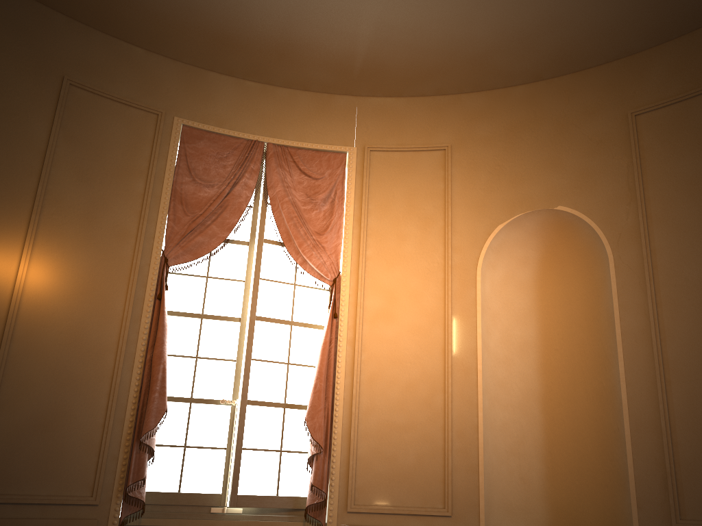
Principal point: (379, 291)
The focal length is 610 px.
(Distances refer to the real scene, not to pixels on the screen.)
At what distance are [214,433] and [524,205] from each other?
2.82 meters

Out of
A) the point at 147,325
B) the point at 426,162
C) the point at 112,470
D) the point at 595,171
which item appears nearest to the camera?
the point at 112,470

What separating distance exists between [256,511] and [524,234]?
284cm

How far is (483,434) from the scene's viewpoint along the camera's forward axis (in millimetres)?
4162

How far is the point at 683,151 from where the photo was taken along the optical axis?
13.4 feet

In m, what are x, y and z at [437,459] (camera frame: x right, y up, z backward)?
(0.40, -1.16, -4.16)

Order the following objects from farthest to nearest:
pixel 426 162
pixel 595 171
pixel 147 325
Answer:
pixel 426 162
pixel 595 171
pixel 147 325

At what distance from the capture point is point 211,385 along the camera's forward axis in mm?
4390

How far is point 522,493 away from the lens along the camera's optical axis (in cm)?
430

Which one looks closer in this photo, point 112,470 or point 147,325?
point 112,470

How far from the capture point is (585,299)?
456cm

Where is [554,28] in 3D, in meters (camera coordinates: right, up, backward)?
(1.24, 1.86, -4.30)

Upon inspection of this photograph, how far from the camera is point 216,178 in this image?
464cm

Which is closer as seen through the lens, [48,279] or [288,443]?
[48,279]

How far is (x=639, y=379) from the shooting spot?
3.86 metres

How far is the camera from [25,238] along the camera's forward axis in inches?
152

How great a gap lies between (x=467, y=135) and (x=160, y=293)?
2.66 meters

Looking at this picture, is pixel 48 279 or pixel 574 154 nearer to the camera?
pixel 48 279

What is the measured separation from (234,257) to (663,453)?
129 inches

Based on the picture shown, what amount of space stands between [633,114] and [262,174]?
280 cm

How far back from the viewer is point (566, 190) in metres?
4.48

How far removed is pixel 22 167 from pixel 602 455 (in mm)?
4308

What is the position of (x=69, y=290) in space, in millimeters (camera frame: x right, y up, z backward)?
(-2010, 2, -3948)
